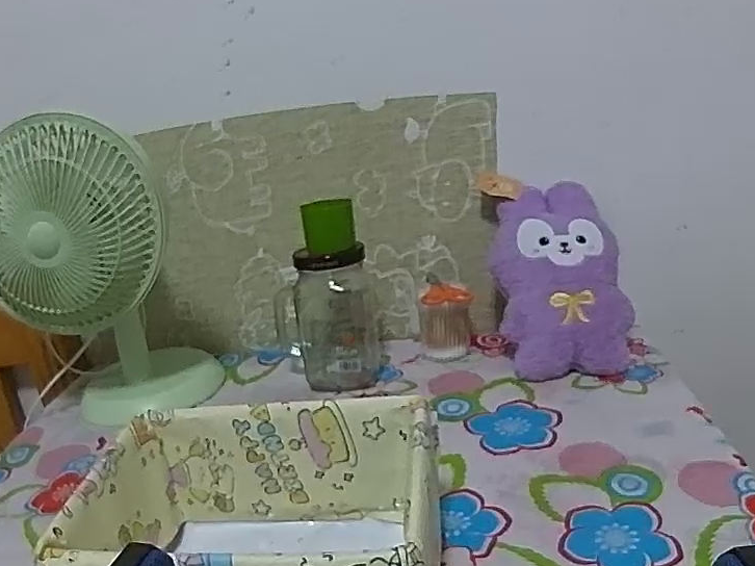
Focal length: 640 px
In reality, the purple plush seen at (552, 262) is 5 inches wide.
Comparing the purple plush seen at (552, 262) with the pale green cartoon-print fabric box seen at (350, 464), the nearer to the camera is the pale green cartoon-print fabric box.
